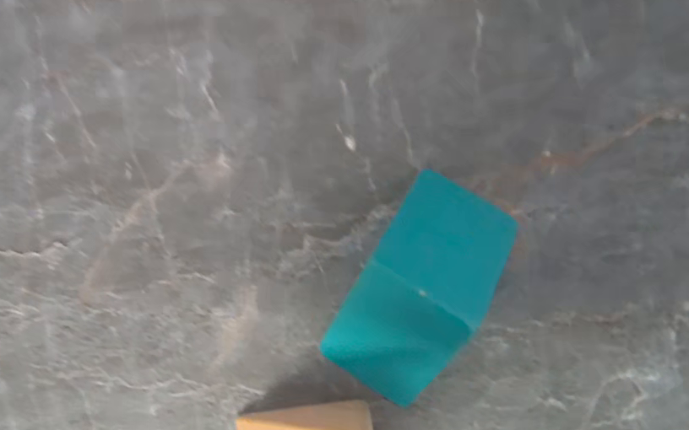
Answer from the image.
Looking at the spot at (16, 177) and the spot at (464, 333), the camera sits closer to the spot at (464, 333).
Seen from the camera, the spot at (303, 195) lies at a depth of 0.175 m.
The distance from the camera to the spot at (635, 298) comes out to 0.169 m.
Of the spot at (466, 330) and the spot at (88, 67), the one sitting further away is the spot at (88, 67).
The direct distance between the spot at (538, 316) and the spot at (464, 333) works out to 0.036 m.
